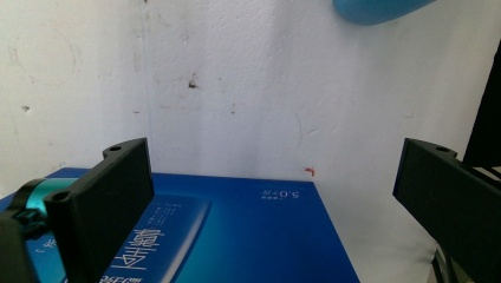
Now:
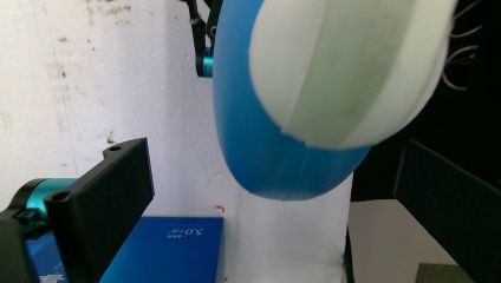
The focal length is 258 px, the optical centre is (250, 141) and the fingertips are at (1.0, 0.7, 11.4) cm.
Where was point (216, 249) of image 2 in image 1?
[326, 213]
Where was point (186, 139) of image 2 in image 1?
[281, 86]
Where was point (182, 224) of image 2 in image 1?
[272, 186]
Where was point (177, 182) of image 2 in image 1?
[265, 138]
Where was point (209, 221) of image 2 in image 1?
[302, 184]
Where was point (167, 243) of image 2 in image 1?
[260, 205]
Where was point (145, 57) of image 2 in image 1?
out of view
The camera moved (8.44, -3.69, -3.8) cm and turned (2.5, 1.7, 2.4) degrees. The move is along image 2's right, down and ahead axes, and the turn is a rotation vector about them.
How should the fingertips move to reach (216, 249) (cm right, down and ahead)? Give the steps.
In image 1: (326, 213)
Lens distortion: small
With the camera's turn undone = (326, 213) rotated by (-2.5, -1.7, -2.4) degrees = (322, 221)
Disparity in x = 322 − 216 = 106 px
Pixels from centre = 322 − 250 = 72 px
Depth = (focal length × move right − pixels from centre × move ahead) ÷ disparity = (258 × 8.44 − 72 × (-3.8)) ÷ 106 = (2177.52 − (-273.6)) ÷ 106 = 2451.12 ÷ 106 = 23.1 cm
Right of the camera = (x − centre x) × depth ÷ focal length = (216 − 250) × 23.1 ÷ 258 = -3.0 cm
Down from the camera = (y − centre y) × depth ÷ focal length = (249 − 141) × 23.1 ÷ 258 = 9.7 cm
From the fingertips = (right, down, depth) − fingertips = (-3.0, 9.7, 23.1) − (1.0, 0.7, 11.4) = (-4.0, 9.0, 11.7) cm
Would closing now pinch that exact spot? no
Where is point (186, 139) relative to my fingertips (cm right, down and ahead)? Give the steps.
In image 1: (281, 86)
Lens distortion: small
With the camera's turn undone = (281, 86) rotated by (-2.5, -1.7, -2.4) degrees = (271, 97)
Disparity in x = 271 − 186 = 85 px
Pixels from centre = 271 − 250 = 21 px
Depth = (focal length × move right − pixels from centre × move ahead) ÷ disparity = (258 × 8.44 − 21 × (-3.8)) ÷ 85 = (2177.52 − (-79.8)) ÷ 85 = 2257.32 ÷ 85 = 26.6 cm
Right of the camera = (x − centre x) × depth ÷ focal length = (186 − 250) × 26.6 ÷ 258 = -6.6 cm
Down from the camera = (y − centre y) × depth ÷ focal length = (139 − 141) × 26.6 ÷ 258 = -0.2 cm
From the fingertips = (right, down, depth) − fingertips = (-6.6, -0.2, 26.6) − (1.0, 0.7, 11.4) = (-7.6, -0.9, 15.2) cm
Would closing now pinch that exact spot? no
